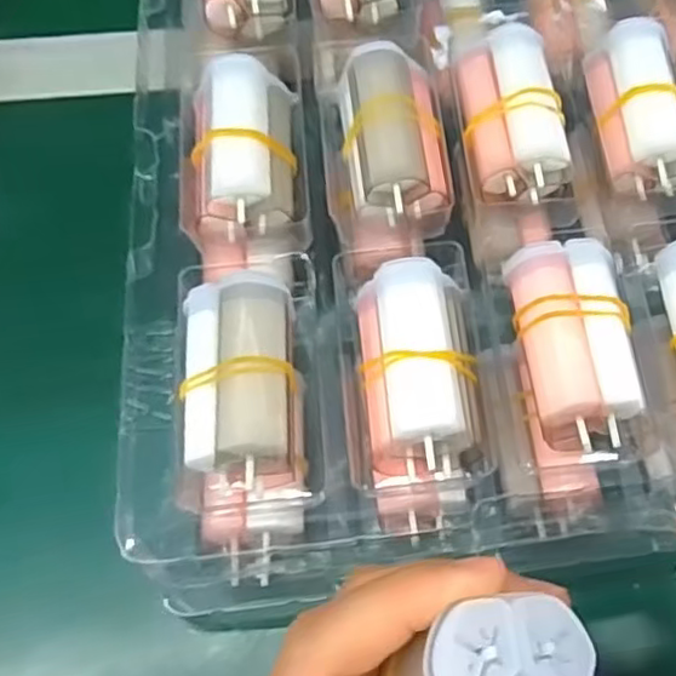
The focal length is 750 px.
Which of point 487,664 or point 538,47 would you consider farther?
point 538,47

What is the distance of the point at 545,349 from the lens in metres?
0.230

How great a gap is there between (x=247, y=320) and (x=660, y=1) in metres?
0.250

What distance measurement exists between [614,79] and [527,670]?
22.5 centimetres

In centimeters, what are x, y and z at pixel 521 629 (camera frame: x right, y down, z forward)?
(3.9, 6.1, 15.2)

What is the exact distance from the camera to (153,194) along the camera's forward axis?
11.94 inches

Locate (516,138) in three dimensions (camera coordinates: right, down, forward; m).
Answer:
(0.065, -0.072, 0.266)

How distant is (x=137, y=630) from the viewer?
26.8 cm

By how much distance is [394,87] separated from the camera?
278mm

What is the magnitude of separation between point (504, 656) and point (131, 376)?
0.484ft

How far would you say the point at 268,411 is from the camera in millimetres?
235

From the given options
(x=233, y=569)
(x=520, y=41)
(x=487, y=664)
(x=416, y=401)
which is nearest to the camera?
(x=487, y=664)

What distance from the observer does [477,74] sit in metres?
0.284

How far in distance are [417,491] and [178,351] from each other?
9.3 cm

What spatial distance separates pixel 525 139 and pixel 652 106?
51 millimetres

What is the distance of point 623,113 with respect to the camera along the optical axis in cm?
27.2

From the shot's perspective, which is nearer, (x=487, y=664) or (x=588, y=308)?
(x=487, y=664)

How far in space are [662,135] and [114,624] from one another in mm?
263

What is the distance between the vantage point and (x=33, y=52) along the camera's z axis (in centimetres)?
41.4

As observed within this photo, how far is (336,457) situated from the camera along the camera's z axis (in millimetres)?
264

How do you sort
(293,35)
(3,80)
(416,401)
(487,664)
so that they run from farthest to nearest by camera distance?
(3,80)
(293,35)
(416,401)
(487,664)

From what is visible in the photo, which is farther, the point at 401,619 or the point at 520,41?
the point at 520,41

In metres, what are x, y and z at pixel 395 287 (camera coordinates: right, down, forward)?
(0.020, -0.017, 0.246)
